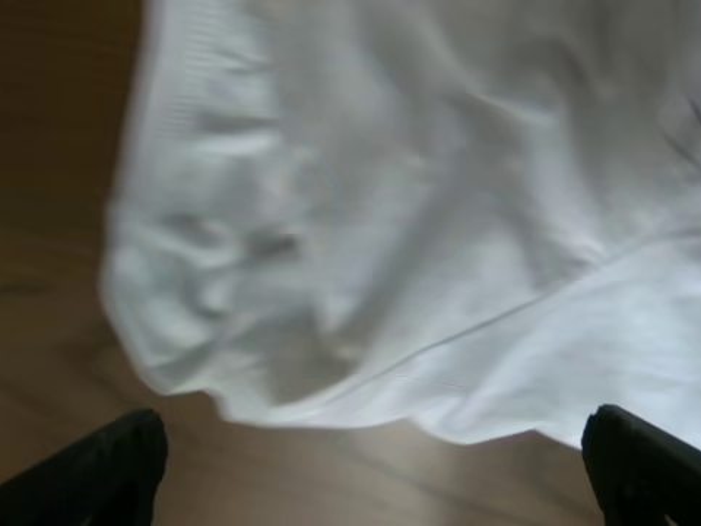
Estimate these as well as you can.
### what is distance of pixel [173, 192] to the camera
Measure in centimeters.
18 cm.

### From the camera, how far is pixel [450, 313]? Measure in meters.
0.16 m.

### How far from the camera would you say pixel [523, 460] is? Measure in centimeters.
20 cm.

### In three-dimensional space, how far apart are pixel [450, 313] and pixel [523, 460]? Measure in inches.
3 in.

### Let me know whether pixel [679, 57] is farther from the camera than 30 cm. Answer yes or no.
No.

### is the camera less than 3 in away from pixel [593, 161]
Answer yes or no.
No.

